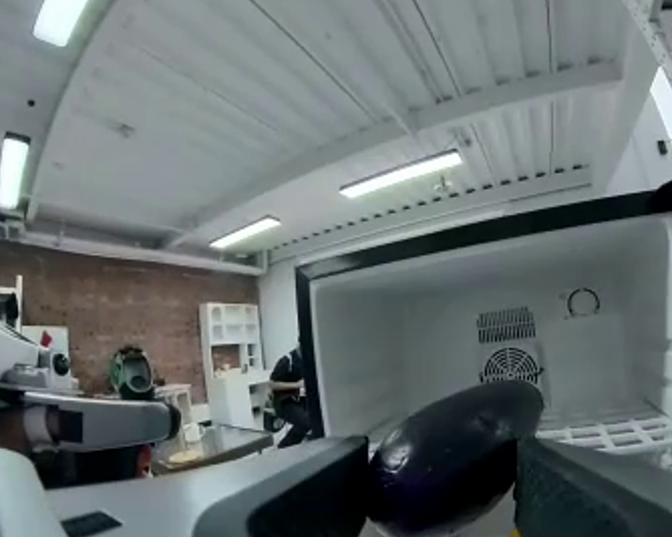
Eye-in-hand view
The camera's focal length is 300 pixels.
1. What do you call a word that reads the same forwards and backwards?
It is called a palindrome.
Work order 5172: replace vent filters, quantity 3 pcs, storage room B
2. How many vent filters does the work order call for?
3 pcs
3. Which lies at the greater depth: the eggplant at column 451, row 457 or pixel column 401, row 91? Reply in plain English.
As for the eggplant at column 451, row 457 and pixel column 401, row 91, the farther away is pixel column 401, row 91.
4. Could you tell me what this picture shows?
A gripper holds a shiny dark purple eggplant in front of a white-lined compartment with a vent, in a room with a brick wall.
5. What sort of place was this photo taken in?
An indoor workshop or lab
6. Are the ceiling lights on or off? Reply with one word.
On
